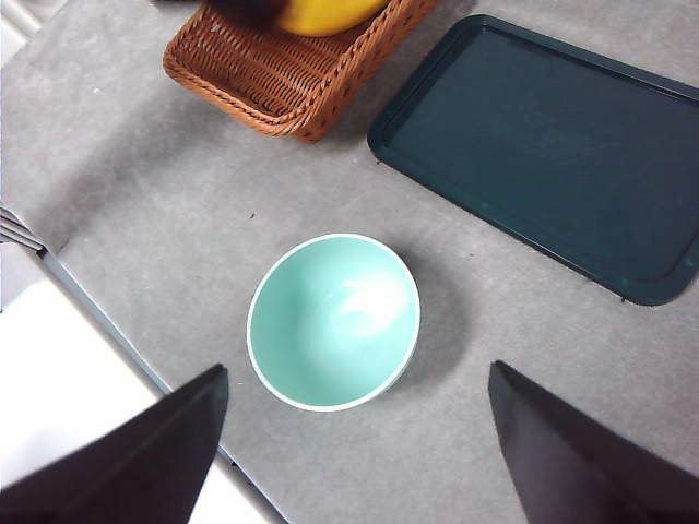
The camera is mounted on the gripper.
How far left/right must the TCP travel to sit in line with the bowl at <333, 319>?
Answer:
1.9 centimeters to the left
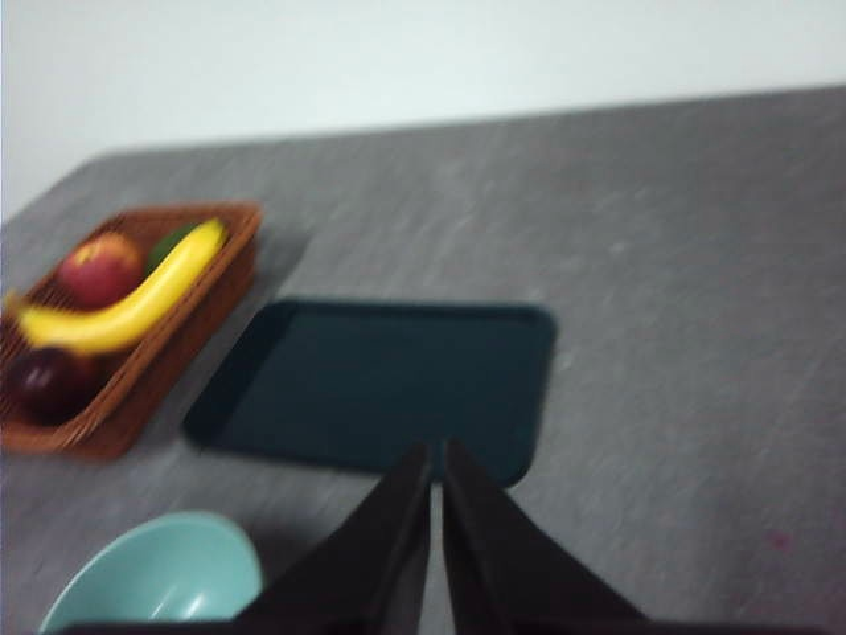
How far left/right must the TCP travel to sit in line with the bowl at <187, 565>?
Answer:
14.3 centimeters to the left
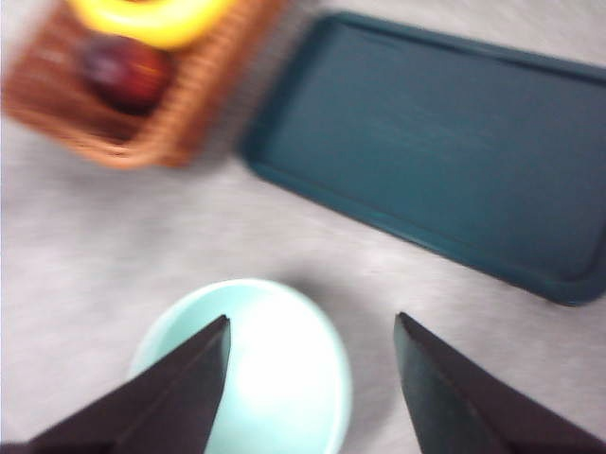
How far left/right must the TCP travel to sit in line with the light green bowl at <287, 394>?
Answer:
1.5 centimeters to the left
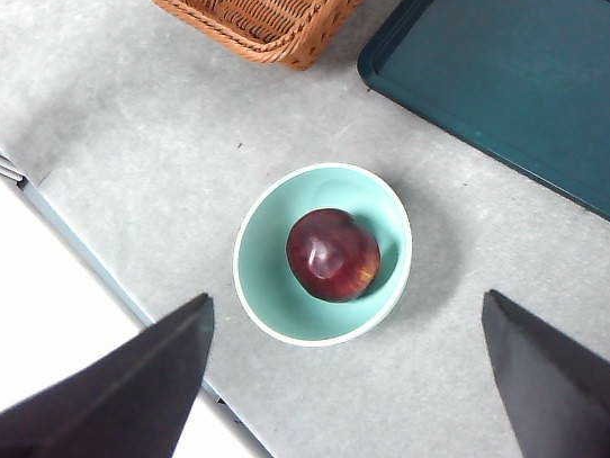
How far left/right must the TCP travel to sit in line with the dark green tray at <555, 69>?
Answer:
15.4 centimeters to the right
